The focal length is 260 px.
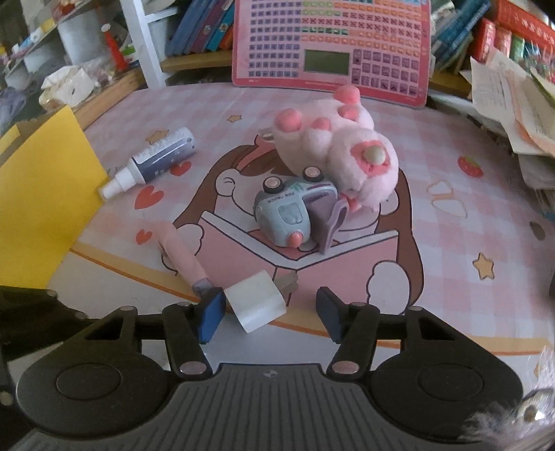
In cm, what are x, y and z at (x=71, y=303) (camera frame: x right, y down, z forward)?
(-17.8, 6.5, 17.9)

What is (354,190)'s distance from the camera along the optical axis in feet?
0.565

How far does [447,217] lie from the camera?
19.4cm

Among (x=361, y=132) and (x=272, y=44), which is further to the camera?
(x=272, y=44)

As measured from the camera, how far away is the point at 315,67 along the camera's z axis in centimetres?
33.6

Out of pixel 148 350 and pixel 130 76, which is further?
pixel 130 76

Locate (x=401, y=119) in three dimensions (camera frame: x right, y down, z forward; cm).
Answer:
(18.1, -15.1, 29.5)

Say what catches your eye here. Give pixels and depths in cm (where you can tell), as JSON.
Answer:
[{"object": "pink plush toy", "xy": [336, 149], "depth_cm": 17.0}, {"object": "white-and-blue spray bottle", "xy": [153, 161], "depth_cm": 24.4}, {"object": "grey toy car", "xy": [288, 212], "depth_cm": 16.7}, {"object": "pink toy keyboard board", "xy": [333, 45], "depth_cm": 30.9}, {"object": "yellow container", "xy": [42, 187]}]

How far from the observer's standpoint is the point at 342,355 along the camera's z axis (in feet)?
0.201

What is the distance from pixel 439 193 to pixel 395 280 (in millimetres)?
114

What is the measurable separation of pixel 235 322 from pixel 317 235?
81 millimetres

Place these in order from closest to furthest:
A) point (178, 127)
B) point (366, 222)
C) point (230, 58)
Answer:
point (366, 222), point (178, 127), point (230, 58)

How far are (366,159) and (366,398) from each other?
15.3 cm

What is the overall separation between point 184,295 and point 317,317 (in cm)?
9.5

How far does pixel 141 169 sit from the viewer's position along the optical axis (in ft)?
0.785

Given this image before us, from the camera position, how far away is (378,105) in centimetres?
31.8

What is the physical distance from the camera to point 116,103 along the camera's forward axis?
46.0 cm

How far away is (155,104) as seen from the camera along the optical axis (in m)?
0.402
